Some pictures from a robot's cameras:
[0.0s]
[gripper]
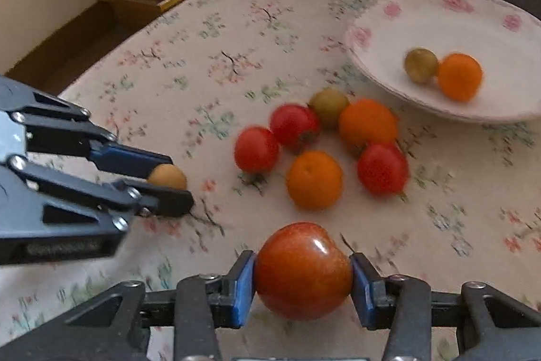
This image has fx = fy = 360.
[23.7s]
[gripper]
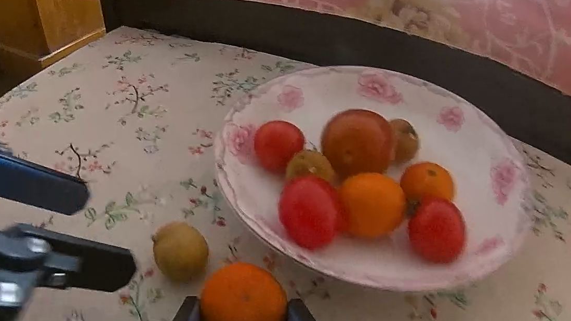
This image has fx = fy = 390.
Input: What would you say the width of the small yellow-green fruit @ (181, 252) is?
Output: Roughly 2.5 cm.
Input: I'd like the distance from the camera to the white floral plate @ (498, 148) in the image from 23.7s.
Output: Close to 19.8 cm.
